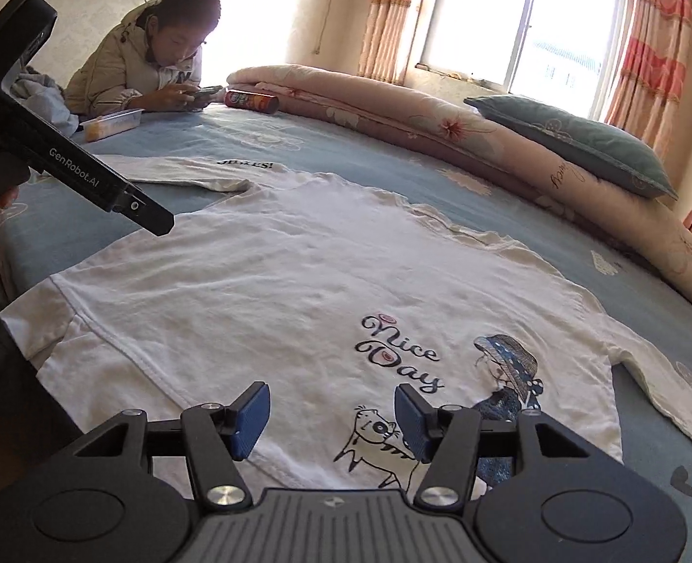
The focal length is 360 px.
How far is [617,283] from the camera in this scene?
542 mm

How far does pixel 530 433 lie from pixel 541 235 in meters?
0.658

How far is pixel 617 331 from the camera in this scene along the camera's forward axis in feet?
1.206

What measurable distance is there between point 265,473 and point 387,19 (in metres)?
2.979

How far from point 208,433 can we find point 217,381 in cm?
13.7

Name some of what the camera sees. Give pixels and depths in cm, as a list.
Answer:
- plastic box (113,122): 62.8 cm
- chips can (252,102): 112.1 cm
- phone (207,92): 88.1 cm
- white long-sleeved shirt (274,290): 28.6 cm

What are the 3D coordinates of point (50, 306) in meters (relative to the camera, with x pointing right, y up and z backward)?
(-0.224, -0.014, -0.207)

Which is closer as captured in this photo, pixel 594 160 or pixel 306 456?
pixel 306 456

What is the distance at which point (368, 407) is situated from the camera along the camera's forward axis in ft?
0.679

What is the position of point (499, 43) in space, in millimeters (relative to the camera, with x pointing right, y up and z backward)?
(1145, 1782, -2084)

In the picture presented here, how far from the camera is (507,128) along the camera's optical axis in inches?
36.55

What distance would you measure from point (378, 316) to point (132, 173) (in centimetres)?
42.3

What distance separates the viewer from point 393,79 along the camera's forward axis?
2435 millimetres

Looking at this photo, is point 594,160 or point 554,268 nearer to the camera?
point 554,268

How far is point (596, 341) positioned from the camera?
0.315 meters

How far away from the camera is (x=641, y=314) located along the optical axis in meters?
0.452

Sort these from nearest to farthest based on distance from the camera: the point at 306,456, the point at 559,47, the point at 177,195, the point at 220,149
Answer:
1. the point at 306,456
2. the point at 177,195
3. the point at 220,149
4. the point at 559,47

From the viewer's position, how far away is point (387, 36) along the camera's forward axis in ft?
7.545
